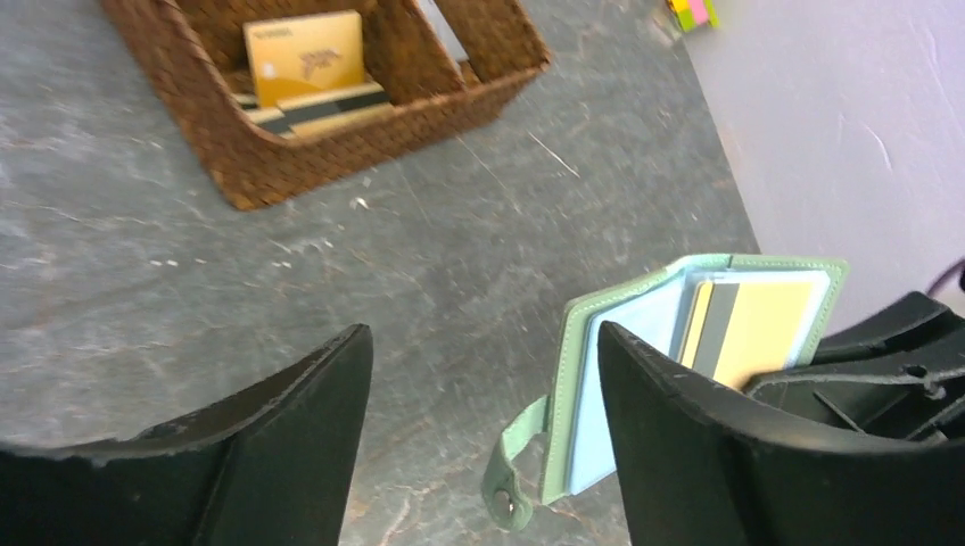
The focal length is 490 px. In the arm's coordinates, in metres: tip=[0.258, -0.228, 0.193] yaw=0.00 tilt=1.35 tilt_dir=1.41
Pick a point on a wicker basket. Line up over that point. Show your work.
Wicker basket: at (182, 33)
Where the gripper would land: (311, 411)
Gap right in the image ≈ -0.106 m
Gap up in the image ≈ 0.156 m
Image right, in the arm's axes = (cos(yaw), sin(yaw)) = (cos(0.00), sin(0.00)) = (1.000, 0.000)
Image up, in the arm's axes = (-sin(yaw), cos(yaw)) = (0.000, 1.000)
Move = gap right × image right + gap up × image up = -0.106 × (1.000, 0.000) + 0.156 × (0.000, 1.000) = (-0.106, 0.156) m
New position = tip + move = (0.258, -0.228) + (-0.106, 0.156) = (0.152, -0.072) m
Length of the move = √((-0.106)² + 0.156²) = 0.189 m
Lined up before moving (within 0.02 m)? 0.189 ≥ 0.02, so no
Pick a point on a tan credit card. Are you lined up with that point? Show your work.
Tan credit card: at (306, 59)
Where the gripper would land: (311, 411)
Gap right in the image ≈ -0.044 m
Gap up in the image ≈ 0.221 m
Image right, in the arm's axes = (cos(yaw), sin(yaw)) = (cos(0.00), sin(0.00)) = (1.000, 0.000)
Image up, in the arm's axes = (-sin(yaw), cos(yaw)) = (0.000, 1.000)
Move = gap right × image right + gap up × image up = -0.044 × (1.000, 0.000) + 0.221 × (0.000, 1.000) = (-0.044, 0.221) m
New position = tip + move = (0.258, -0.228) + (-0.044, 0.221) = (0.214, -0.007) m
Length of the move = √((-0.044)² + 0.221²) = 0.225 m
Lined up (within 0.02 m)? 0.225 ≥ 0.02, so no
